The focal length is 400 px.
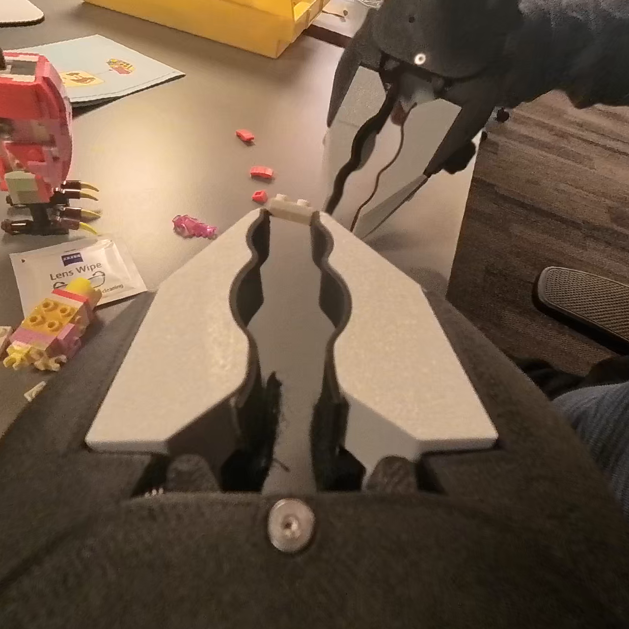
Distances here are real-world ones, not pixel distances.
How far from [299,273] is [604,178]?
7.710 ft

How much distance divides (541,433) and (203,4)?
21.07 inches

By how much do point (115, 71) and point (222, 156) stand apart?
16.7 cm

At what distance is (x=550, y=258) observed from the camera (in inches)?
57.50

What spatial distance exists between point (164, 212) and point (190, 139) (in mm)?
97

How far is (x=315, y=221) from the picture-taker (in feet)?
0.414

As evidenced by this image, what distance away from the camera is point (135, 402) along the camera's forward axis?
0.233ft

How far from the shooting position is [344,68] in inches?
8.77

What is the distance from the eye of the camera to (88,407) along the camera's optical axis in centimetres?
7.0

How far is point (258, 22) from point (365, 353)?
0.484m

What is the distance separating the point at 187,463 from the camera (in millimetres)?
63

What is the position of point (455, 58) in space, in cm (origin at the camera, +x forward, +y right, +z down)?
(19.9, 7.6, -14.0)

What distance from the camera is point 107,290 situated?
0.200 meters

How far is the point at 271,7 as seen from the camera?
391 mm

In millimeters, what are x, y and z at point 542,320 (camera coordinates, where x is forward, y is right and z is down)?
(1254, 685, -2)

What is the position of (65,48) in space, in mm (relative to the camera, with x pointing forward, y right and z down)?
(349, -254, -271)

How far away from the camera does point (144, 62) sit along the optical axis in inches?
14.44
